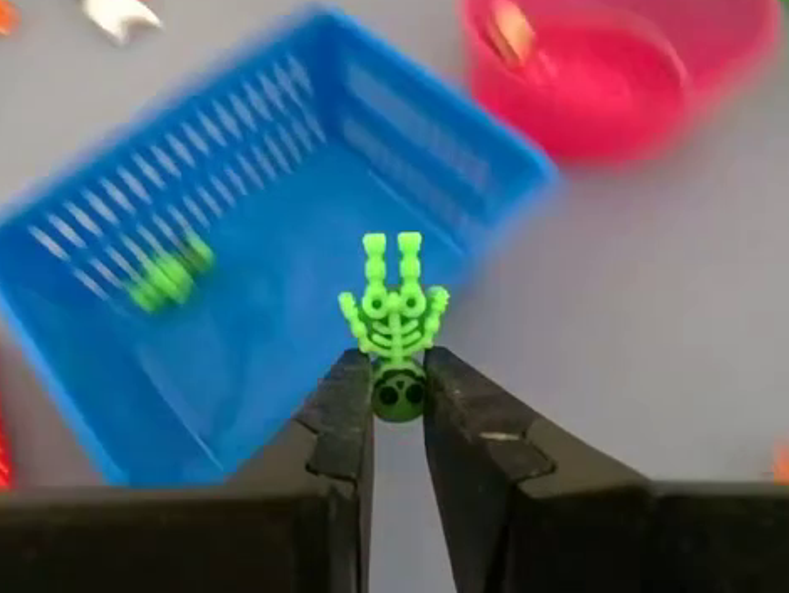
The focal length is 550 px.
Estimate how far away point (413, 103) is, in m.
0.19
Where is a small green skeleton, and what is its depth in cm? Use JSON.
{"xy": [395, 321], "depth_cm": 10.0}
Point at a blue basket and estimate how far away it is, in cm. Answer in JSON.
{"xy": [319, 148], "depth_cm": 24.4}
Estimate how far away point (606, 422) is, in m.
0.18
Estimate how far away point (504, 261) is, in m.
0.22
